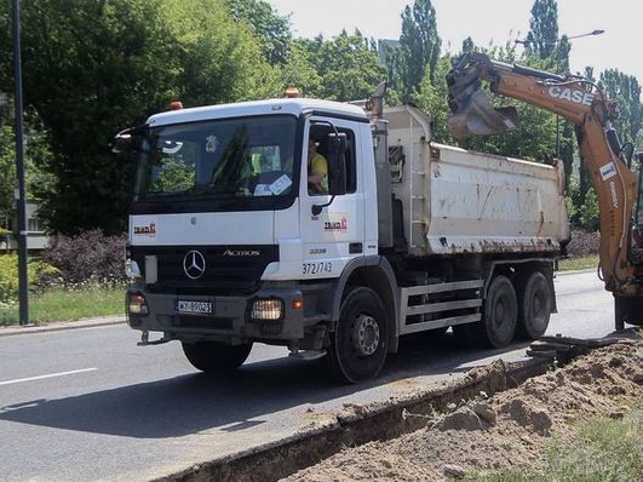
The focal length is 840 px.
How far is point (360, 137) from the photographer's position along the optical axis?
30.5 feet

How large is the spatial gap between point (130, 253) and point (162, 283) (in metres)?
0.65

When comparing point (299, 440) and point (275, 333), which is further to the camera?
point (275, 333)

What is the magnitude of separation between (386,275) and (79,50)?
2190 cm

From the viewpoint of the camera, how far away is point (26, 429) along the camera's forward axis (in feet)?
25.0

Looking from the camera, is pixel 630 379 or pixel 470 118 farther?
pixel 470 118

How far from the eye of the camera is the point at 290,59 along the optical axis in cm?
4526

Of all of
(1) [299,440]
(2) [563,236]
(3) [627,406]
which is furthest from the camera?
(2) [563,236]

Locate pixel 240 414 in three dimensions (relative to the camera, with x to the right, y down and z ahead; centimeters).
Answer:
(-76, 167, 811)

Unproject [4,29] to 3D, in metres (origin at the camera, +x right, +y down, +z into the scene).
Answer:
(-10.77, -7.22, 30.40)

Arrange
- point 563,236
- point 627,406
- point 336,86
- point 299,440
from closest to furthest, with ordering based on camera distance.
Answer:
point 299,440
point 627,406
point 563,236
point 336,86

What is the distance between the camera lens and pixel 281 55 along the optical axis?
49.5 meters

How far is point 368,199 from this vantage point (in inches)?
370

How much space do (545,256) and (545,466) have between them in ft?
26.4

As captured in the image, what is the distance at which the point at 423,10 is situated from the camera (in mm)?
49037

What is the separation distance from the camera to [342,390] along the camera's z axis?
9086 millimetres

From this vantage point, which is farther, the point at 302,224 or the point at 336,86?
the point at 336,86

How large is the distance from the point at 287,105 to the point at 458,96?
14.2 feet

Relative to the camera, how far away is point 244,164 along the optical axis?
342 inches

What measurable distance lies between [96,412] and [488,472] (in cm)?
418

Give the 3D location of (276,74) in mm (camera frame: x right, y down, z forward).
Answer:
(-1706, -6621, 34083)

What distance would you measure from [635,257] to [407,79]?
3657 cm

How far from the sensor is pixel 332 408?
26.5 feet
